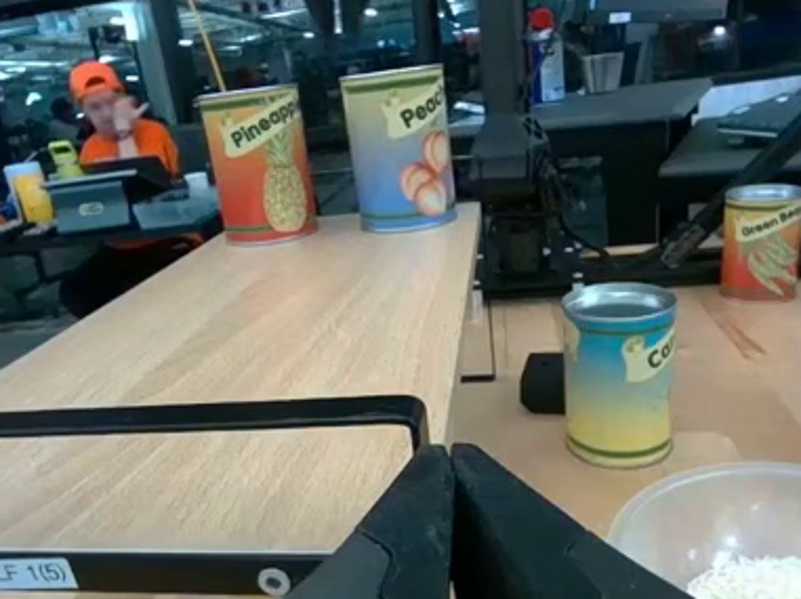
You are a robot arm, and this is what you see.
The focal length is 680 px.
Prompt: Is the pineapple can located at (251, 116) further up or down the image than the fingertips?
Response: The pineapple can located at (251, 116) is further up in the image.

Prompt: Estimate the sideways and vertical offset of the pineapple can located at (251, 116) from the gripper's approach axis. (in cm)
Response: You'd move 9.4 cm left and 4.8 cm up.

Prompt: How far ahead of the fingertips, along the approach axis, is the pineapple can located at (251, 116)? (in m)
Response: Roughly 0.364 m.

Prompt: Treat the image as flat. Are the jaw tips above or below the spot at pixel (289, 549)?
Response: In the image, the jaw tips are above the spot at pixel (289, 549).

